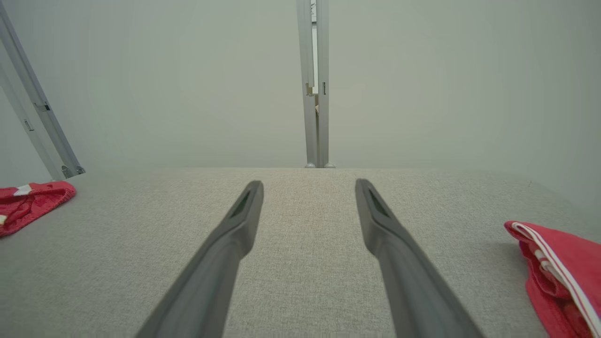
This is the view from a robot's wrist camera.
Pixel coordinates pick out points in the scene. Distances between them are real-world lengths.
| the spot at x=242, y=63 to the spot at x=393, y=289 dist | 28.9 inches |
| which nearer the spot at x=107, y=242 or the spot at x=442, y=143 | The spot at x=107, y=242 |
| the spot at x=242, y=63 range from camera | 26.9 inches |
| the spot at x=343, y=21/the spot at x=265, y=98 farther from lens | The spot at x=265, y=98 |
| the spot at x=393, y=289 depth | 2.6 inches |
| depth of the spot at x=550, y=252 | 7.9 inches |
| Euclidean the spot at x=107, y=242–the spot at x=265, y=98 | 21.3 inches |
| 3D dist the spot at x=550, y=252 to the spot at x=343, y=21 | 24.4 inches |
